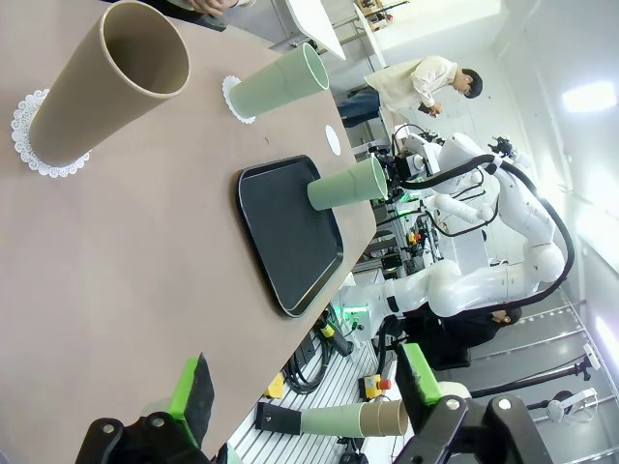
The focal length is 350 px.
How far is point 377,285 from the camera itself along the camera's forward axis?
109.2 centimetres

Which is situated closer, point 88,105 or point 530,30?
point 88,105

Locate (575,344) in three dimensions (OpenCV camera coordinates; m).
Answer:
(3.055, 1.231, 3.049)

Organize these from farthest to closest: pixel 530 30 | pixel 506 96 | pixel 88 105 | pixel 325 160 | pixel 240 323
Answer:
pixel 506 96
pixel 530 30
pixel 325 160
pixel 240 323
pixel 88 105

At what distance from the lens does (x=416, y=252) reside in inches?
101.00

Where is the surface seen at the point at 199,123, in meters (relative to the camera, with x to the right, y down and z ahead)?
(-0.162, -0.169, 0.484)

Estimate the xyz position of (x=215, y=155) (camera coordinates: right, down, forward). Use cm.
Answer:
(-14.1, -12.3, 50.3)

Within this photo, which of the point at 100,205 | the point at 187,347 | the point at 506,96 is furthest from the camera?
the point at 506,96

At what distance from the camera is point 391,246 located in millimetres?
2656

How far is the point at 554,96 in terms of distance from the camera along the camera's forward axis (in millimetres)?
3081

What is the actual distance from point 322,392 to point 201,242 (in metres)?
0.644

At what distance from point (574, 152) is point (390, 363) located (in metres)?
3.505

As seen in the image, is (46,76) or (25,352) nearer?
(25,352)

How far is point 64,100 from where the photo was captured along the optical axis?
0.653ft

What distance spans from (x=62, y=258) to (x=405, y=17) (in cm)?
451.9

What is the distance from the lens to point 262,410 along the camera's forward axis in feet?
2.114

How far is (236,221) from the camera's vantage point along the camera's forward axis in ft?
1.684

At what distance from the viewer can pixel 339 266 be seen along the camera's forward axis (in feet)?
2.552

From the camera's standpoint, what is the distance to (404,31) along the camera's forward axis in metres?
3.510

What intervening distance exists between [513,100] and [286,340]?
16.534 ft

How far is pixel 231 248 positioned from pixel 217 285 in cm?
6.6

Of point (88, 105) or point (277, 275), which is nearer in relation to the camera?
point (88, 105)

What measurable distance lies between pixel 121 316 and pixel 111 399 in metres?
0.084
